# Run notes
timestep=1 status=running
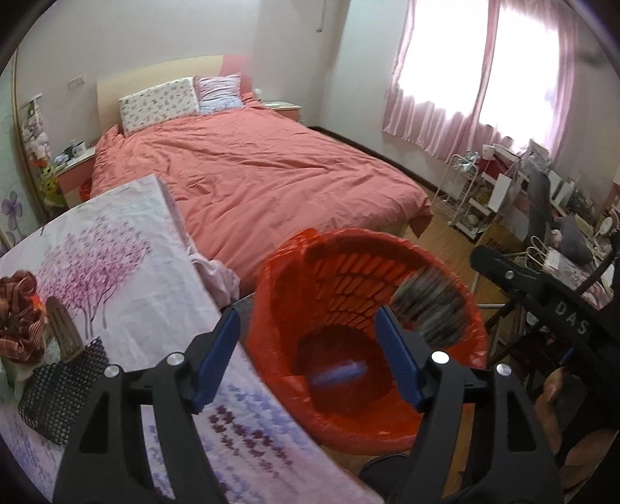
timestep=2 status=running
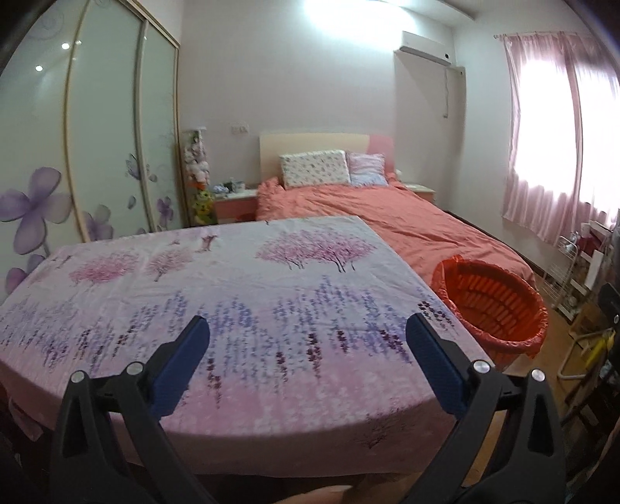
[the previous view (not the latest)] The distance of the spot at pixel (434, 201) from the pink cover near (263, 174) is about 1.67 m.
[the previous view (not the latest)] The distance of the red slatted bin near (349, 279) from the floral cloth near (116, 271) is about 0.32 m.
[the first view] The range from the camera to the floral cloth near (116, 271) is 0.21 m.
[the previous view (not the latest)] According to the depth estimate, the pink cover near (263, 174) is 0.92 m from the camera.
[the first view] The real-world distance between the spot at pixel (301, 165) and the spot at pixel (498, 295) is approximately 1.49 m.
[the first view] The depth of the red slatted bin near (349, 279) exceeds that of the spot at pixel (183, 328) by 0.18 m.
